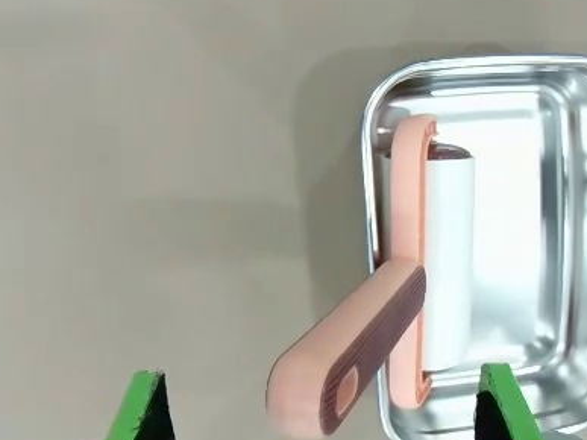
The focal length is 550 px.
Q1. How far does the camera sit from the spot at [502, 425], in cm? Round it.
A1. Looks like 11 centimeters.

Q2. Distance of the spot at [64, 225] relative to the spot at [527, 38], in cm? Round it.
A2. 27 centimeters

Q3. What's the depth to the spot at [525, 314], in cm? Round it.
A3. 29 centimeters, roughly.

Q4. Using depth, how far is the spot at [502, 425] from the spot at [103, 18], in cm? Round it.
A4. I'd say 26 centimeters.

